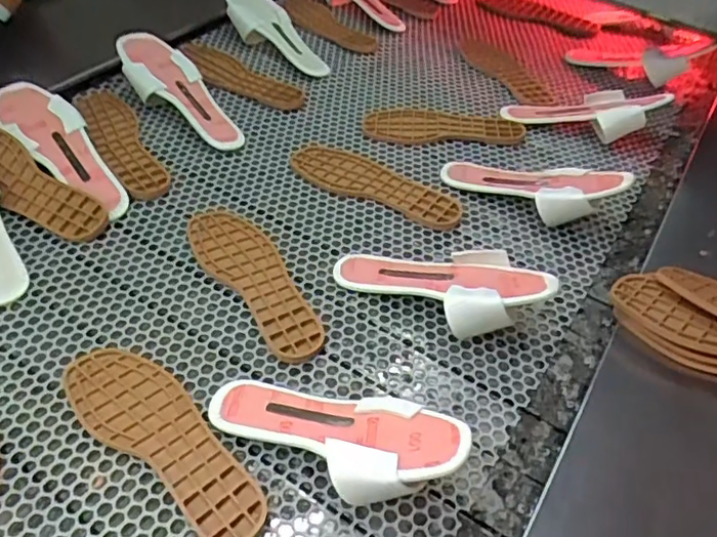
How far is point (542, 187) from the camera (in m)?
0.79
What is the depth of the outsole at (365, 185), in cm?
83.7
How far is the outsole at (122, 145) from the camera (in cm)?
85.1
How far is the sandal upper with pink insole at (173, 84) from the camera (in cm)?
90.2
